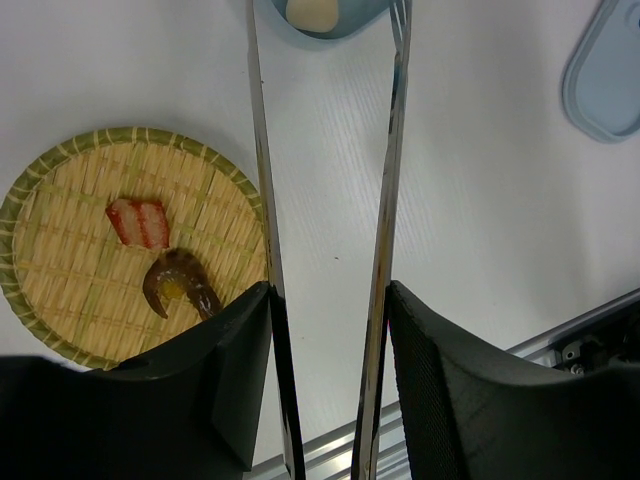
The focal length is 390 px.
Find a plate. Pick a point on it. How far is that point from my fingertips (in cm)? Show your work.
Where the fingertips would meet: pixel (327, 291), depth ~ 14.9 cm
Plate: pixel (59, 240), depth ~ 25.6 cm
Forward = object depth - fingertip depth = 25.6 - 14.9 = 10.7 cm
Right of the fingertips ~ -17.7 cm
Down from the fingertips ~ -1.9 cm
Straight-line distance = sqrt(forward**2 + right**2 + down**2) = sqrt(10.7**2 + (-17.7)**2 + (-1.9)**2) = 20.8 cm
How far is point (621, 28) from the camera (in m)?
0.321
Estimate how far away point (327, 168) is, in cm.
29.9
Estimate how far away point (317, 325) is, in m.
0.335
